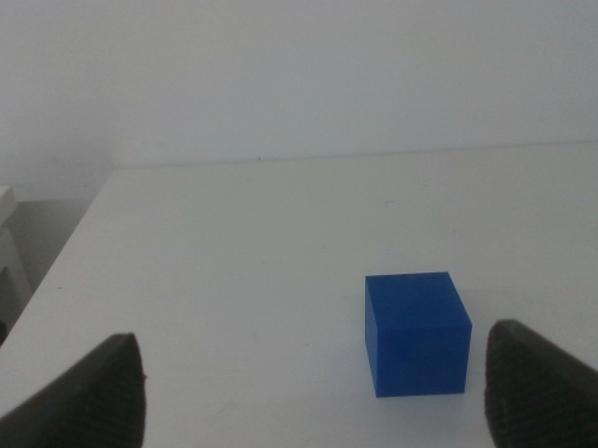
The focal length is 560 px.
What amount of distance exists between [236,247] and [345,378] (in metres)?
0.177

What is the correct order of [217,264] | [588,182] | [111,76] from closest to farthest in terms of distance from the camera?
[217,264], [588,182], [111,76]

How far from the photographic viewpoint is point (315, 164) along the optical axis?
2.026 ft

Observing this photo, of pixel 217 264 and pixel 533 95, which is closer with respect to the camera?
pixel 217 264

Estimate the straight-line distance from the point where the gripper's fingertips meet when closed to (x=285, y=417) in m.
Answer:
0.211

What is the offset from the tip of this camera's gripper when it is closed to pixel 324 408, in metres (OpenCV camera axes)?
(0.010, 0.073, 0.200)

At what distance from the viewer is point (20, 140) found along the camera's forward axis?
61.2 centimetres

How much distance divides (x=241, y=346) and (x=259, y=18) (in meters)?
0.341

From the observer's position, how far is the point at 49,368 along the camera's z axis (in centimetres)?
35.9

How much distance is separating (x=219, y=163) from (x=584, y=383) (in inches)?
22.34

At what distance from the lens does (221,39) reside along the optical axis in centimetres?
56.6

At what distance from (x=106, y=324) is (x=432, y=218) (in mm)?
283

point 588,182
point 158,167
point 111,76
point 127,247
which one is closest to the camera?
point 127,247

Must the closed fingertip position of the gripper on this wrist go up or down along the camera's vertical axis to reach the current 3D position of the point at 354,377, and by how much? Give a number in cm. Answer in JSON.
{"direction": "down", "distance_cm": 6.1}

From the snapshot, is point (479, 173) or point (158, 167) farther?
point (158, 167)

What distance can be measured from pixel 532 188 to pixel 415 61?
0.174 meters

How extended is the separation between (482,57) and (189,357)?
426 millimetres

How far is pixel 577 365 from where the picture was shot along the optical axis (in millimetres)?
94

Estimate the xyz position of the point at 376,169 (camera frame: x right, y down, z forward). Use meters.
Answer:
(0.082, -0.057, 0.595)

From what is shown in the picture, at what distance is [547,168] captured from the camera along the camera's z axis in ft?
1.884

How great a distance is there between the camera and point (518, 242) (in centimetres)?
45.7

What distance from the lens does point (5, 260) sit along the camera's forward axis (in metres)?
0.588

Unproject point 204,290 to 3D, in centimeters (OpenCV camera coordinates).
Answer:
(-7.1, 5.0, 42.4)

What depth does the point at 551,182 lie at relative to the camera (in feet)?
1.792

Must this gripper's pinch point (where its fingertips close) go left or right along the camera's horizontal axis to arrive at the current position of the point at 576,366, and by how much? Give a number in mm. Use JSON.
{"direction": "right", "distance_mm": 41}

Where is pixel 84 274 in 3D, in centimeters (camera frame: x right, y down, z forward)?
(-17.2, 4.0, 45.3)

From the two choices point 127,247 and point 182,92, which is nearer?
point 127,247
